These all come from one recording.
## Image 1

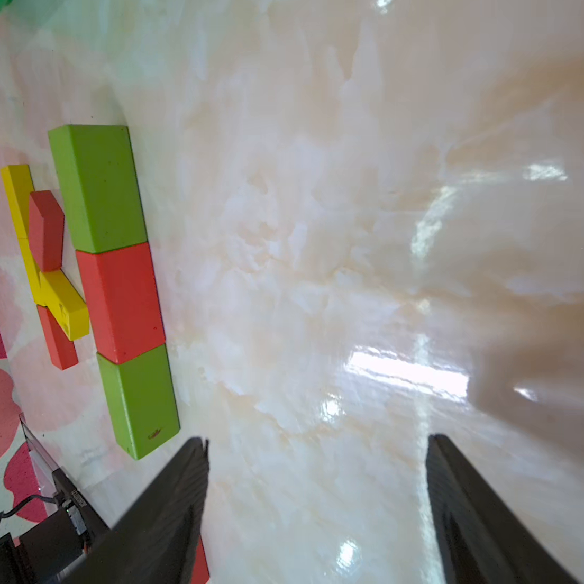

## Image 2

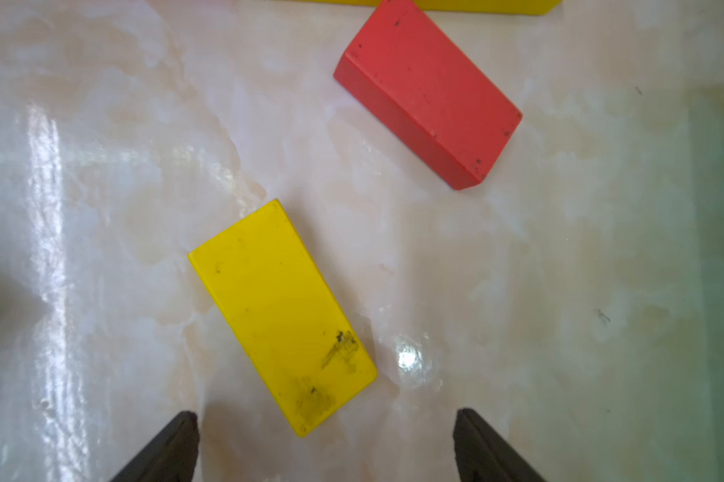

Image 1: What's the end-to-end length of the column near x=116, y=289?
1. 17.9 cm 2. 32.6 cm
1.
